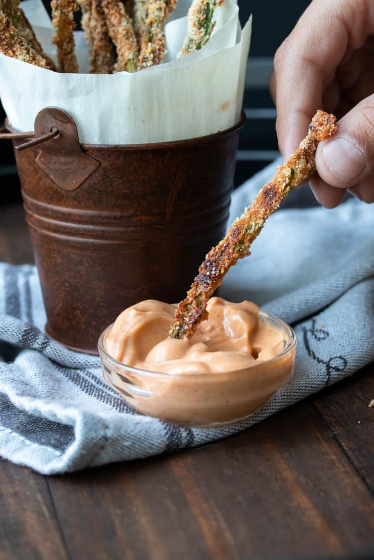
The picture puts the small glass bowl at a depth of 33.7 centimetres.
A gripper closing on the asparagus spear at pixel <248, 227> needs an opening of about 1.0 centimetres.
In the real world, the longest dimension of the small glass bowl is about 6.0 centimetres.
The estimated distance from the asparagus spear at pixel <248, 227> to the creamy pink dipping sauce at pixel <199, 361> is 5.5 centimetres.
In real life, the creamy pink dipping sauce is about 6.7 centimetres long.
